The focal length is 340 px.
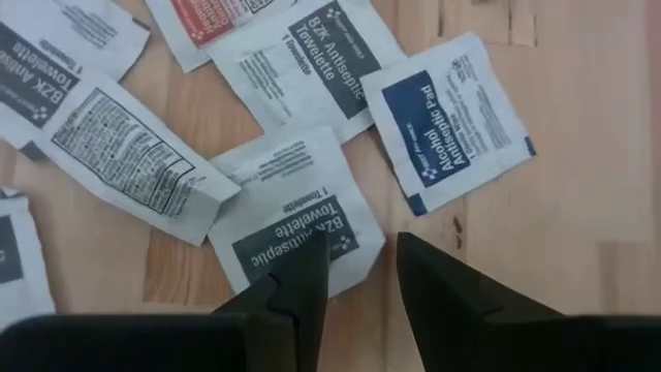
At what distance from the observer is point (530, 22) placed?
122mm

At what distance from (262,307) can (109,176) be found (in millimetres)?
75

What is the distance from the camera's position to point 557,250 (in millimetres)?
116

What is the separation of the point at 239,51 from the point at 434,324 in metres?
0.10

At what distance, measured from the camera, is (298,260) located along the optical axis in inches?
3.23

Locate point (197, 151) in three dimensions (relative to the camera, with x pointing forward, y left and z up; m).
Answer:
(0.108, 0.043, 0.012)

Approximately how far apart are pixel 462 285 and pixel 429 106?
66mm

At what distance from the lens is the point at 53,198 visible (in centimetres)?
10.3

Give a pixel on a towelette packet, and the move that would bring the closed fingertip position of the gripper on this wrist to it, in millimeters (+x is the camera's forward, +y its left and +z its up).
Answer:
[292,223], offset (-2, 23, 7)

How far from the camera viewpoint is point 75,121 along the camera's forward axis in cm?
10.4

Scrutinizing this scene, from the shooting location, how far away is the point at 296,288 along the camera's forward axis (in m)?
0.07

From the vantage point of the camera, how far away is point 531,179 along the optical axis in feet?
0.38

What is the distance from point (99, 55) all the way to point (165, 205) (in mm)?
53

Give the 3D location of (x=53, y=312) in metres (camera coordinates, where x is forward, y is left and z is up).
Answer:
(0.100, 0.084, -0.038)

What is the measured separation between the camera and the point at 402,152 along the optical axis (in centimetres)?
11.3
